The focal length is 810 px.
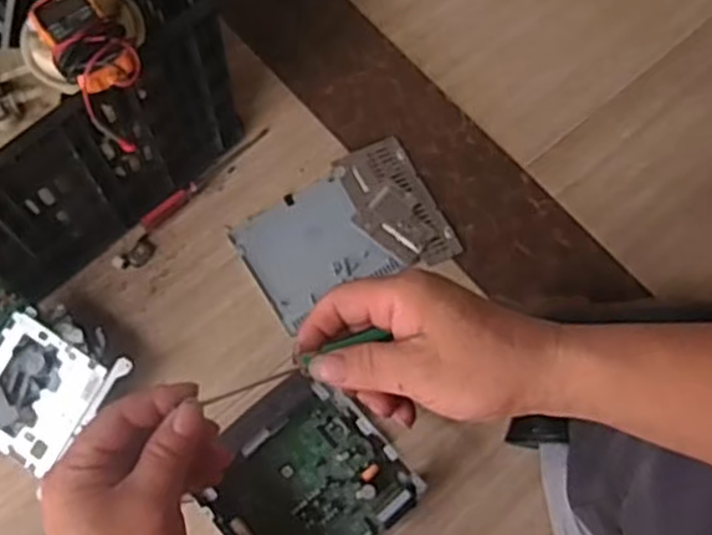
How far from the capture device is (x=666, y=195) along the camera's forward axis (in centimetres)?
104.0

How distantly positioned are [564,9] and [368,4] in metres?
0.274

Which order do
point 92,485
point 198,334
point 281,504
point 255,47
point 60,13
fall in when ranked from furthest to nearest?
point 255,47
point 198,334
point 281,504
point 60,13
point 92,485

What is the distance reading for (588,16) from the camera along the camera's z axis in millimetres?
1133

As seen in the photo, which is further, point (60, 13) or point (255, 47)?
point (255, 47)

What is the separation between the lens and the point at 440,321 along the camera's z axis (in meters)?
0.399

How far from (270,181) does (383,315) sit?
62.5 centimetres

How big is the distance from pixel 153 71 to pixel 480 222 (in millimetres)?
434

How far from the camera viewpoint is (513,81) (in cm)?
108.4

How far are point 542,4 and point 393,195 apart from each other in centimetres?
38.1

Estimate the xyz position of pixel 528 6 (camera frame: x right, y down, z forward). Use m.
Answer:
(0.239, -0.364, 1.139)

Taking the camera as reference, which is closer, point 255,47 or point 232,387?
point 232,387

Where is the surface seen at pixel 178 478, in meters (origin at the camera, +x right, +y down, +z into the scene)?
(-0.087, 0.102, 0.391)

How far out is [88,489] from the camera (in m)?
0.375

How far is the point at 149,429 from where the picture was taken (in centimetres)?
40.1

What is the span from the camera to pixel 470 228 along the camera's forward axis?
100.7 cm

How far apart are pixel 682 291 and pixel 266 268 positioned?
0.506 metres

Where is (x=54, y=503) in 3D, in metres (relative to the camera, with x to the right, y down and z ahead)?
(-0.144, 0.112, 0.380)

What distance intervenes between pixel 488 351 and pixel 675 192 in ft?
2.435

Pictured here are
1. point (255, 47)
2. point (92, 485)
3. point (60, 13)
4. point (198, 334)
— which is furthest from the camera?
point (255, 47)

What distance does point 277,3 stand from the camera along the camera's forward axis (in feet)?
3.562

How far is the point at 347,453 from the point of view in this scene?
2.938ft
